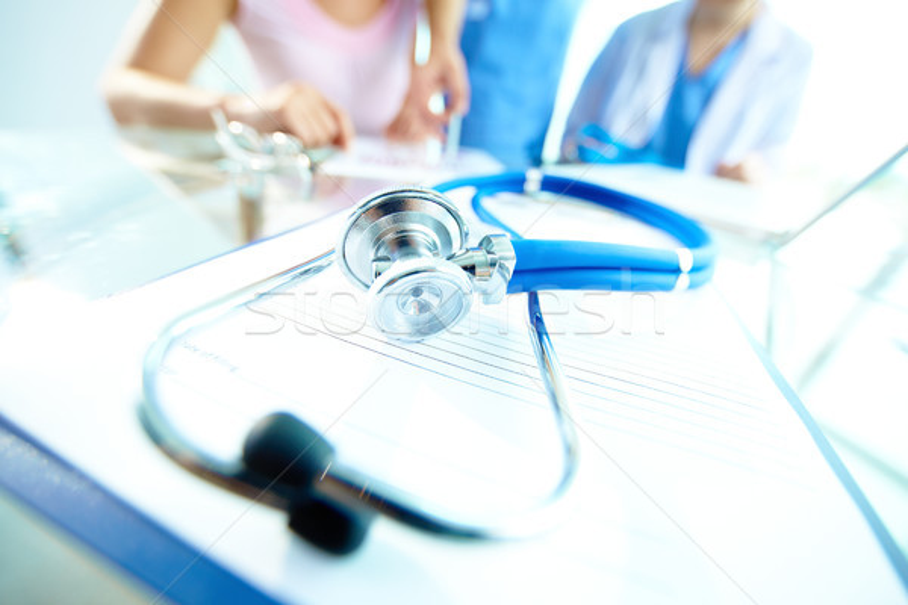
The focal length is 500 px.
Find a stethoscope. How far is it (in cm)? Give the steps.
Pixel: (427, 307)
Edge pixels: (214, 480), (654, 203)
Size in the image = sqrt((654 - 214)^2 + (480 - 203)^2) = 520 px
Actual size ≈ 19.6 cm
Distance = focal length * actual size / size in the image = 500 * 19.6 / 520 = 18.8 cm
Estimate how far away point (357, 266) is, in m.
0.207
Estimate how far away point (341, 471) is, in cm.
15.2
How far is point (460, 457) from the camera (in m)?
0.161
